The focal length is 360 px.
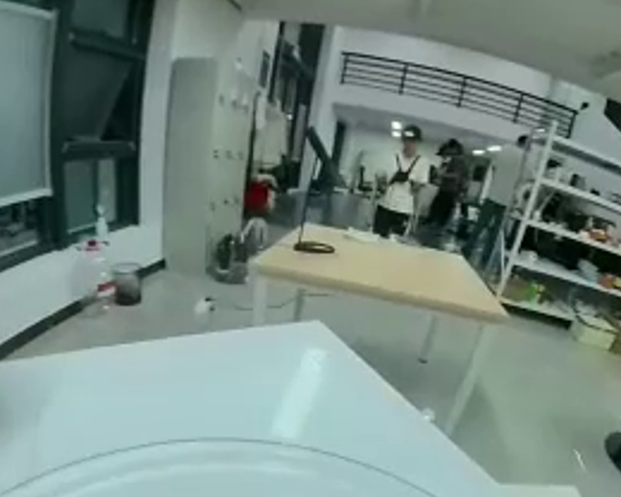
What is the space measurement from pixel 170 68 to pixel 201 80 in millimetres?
320

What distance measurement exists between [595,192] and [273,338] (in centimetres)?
437.0

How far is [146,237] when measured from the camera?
126.64 inches

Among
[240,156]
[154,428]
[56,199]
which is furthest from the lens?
[240,156]

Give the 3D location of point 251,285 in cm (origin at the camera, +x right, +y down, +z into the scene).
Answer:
(-50.6, 30.6, 310.7)

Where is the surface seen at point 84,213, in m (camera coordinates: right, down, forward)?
(-1.824, -0.356, 2.814)

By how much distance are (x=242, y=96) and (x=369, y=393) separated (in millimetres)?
3454

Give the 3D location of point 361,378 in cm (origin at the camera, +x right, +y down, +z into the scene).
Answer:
(3.6, 9.3, 24.4)

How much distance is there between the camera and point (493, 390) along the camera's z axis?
6.487ft

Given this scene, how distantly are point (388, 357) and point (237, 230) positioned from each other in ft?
7.330

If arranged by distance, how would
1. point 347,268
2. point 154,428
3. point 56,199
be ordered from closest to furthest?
point 154,428, point 347,268, point 56,199

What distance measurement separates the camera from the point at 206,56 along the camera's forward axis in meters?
3.393

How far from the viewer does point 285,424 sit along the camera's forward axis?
0.187m

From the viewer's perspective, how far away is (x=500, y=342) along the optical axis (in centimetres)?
267.1

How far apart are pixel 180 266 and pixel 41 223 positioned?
4.027 ft

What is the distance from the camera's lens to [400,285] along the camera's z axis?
133.8 cm

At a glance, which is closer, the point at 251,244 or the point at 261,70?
the point at 251,244

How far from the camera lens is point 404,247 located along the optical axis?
6.408 ft

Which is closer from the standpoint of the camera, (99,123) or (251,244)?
(99,123)

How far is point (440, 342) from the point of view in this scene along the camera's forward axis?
2495mm

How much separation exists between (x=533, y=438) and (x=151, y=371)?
209.7 cm

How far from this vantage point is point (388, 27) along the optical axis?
357.8cm

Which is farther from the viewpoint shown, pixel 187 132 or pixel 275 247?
pixel 187 132
